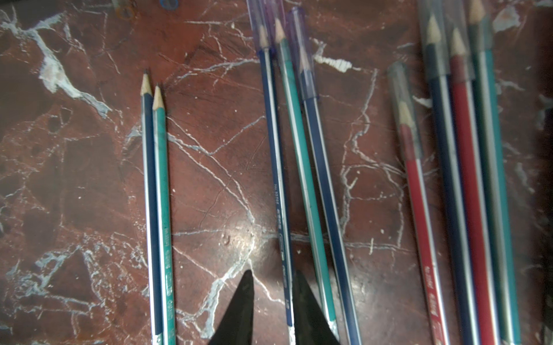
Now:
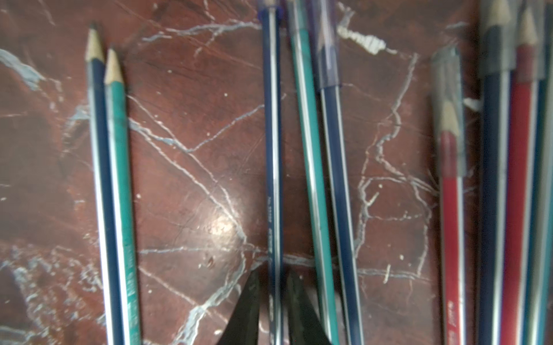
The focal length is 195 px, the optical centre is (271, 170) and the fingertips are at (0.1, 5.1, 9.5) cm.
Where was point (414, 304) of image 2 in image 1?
[398, 272]
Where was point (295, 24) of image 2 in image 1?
[282, 57]
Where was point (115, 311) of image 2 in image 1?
[156, 281]
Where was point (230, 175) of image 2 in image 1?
[240, 170]
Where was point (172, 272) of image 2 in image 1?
[198, 250]
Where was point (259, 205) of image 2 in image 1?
[263, 193]
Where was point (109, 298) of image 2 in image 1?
[151, 270]
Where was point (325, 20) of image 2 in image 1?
[302, 53]
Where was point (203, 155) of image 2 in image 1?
[220, 156]
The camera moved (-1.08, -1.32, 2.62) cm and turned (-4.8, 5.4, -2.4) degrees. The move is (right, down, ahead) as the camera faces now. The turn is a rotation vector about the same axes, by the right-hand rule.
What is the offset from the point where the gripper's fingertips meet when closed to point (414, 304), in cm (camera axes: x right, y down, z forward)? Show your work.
Same point in image 1: (398, 272)
Lens distortion: small
Corrected for the turn = (398, 272) rotated by (4.8, -5.4, 2.4) degrees = (366, 252)
Shift in y = 252 − 304 = -52 px
Pixels from centre = 252 − 170 = 82 px
Depth = (focal length × move down − pixels from centre × move ahead) ÷ shift = (195 × (-1.32) − 82 × 2.62) ÷ (-52) = (-257.4 − 214.84) ÷ (-52) = -472.24 ÷ (-52) = 9.1 cm
Right of the camera ≈ 6.7 cm
Down from the camera ≈ 5.9 cm
From the fingertips = (right, down, depth) − fingertips = (6.7, 5.9, 9.1) − (0.1, 5.1, 9.5) = (6.6, 0.8, -0.4) cm
Between the fingers? no
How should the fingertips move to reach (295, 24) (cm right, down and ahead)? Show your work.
Same point in image 1: (282, 57)
Lens distortion: small
Corrected for the turn = (282, 57) rotated by (4.8, -5.4, 2.4) degrees = (269, 34)
Shift in x = 269 − 295 = -26 px
Pixels from centre = 269 − 271 = -2 px
Depth = (focal length × move right − pixels from centre × move ahead) ÷ shift = (195 × (-1.08) − (-2) × 2.62) ÷ (-26) = (-210.6 − (-5.24)) ÷ (-26) = -205.36 ÷ (-26) = 7.9 cm
Right of the camera ≈ 1.0 cm
Down from the camera ≈ -5.6 cm
From the fingertips = (right, down, depth) − fingertips = (1.0, -5.6, 7.9) − (0.1, 5.1, 9.5) = (0.9, -10.7, -1.6) cm
Between the fingers? no
